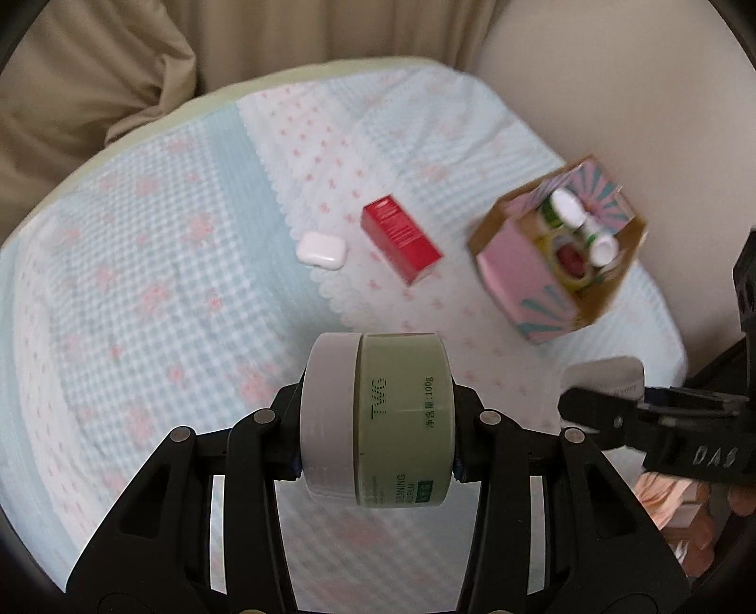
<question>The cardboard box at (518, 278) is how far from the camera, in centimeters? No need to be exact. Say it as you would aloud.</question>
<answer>Thirty-one centimetres.</answer>
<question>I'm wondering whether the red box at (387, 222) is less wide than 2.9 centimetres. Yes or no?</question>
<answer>No.</answer>
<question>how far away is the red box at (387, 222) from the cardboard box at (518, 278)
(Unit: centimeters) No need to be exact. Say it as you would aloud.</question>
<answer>Seventeen centimetres.</answer>
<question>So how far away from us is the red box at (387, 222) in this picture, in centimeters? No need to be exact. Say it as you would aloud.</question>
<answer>Thirty-four centimetres.</answer>
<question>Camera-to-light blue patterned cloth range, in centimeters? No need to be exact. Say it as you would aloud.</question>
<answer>Twenty-nine centimetres.</answer>
